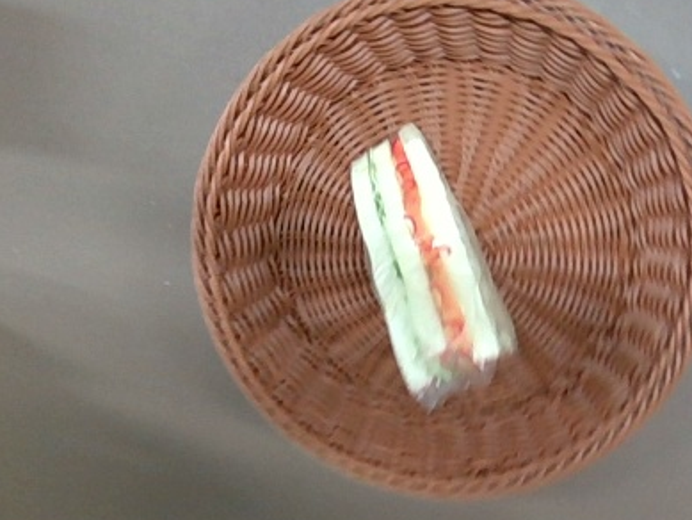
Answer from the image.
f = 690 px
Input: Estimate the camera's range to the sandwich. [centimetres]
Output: 33.7cm.
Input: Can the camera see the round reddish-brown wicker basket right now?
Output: Yes.
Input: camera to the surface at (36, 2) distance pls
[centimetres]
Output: 45.5cm.
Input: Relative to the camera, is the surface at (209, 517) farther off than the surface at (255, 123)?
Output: Yes.
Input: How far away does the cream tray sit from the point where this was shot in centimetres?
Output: I don't see any cream tray in this image.
